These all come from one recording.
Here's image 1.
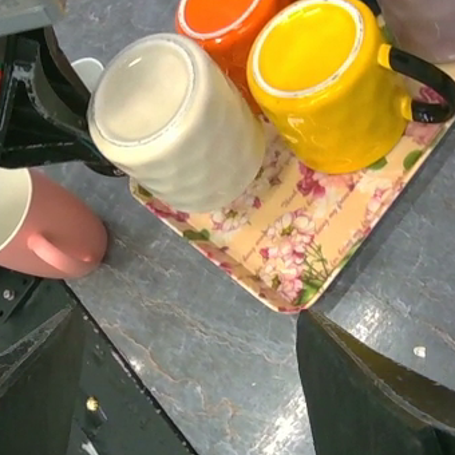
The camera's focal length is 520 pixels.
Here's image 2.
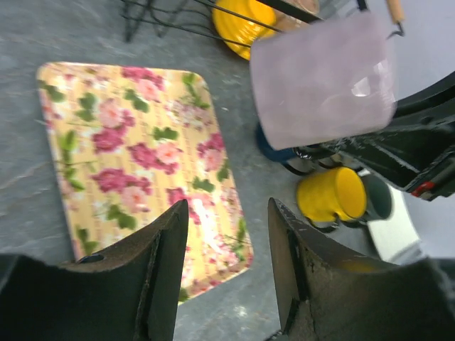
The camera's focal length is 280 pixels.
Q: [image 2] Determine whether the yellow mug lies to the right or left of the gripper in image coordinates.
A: right
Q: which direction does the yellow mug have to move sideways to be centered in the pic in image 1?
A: left
